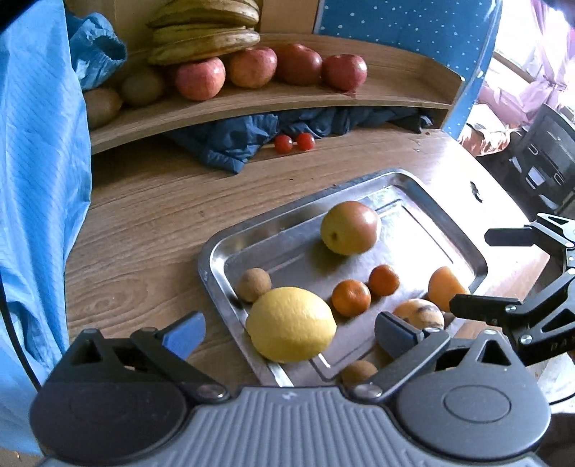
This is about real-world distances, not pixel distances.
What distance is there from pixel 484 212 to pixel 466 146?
1312 mm

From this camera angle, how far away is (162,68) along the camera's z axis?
245 millimetres

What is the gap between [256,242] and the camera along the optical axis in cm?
25.4

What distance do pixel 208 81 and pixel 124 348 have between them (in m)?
0.281

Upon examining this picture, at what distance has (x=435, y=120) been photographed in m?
0.459

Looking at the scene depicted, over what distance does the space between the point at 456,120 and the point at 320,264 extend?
0.626 meters

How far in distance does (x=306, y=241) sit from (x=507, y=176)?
197.1cm

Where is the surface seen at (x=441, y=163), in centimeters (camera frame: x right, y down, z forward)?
(26.5, -14.9, 39.5)

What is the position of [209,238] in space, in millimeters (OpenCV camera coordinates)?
(-79, -10, 253)

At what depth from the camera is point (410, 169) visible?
36.5cm

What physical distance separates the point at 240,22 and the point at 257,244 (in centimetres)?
27.1

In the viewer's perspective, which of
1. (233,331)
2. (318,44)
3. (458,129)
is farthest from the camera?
(458,129)

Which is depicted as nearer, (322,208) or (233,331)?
(233,331)

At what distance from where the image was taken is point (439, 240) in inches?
11.54

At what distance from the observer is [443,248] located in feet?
0.944

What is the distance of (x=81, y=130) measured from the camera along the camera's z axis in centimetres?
19.3

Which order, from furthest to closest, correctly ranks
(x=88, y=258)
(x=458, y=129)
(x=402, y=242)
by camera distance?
(x=458, y=129) > (x=402, y=242) > (x=88, y=258)

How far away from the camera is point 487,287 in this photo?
248 millimetres

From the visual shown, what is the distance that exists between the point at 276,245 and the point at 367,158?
20.8cm

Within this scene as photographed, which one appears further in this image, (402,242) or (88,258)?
(402,242)

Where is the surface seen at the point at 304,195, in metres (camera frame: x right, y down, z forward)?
(0.017, -0.061, 0.302)

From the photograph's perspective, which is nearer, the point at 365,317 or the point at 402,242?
the point at 365,317

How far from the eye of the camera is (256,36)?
0.805ft
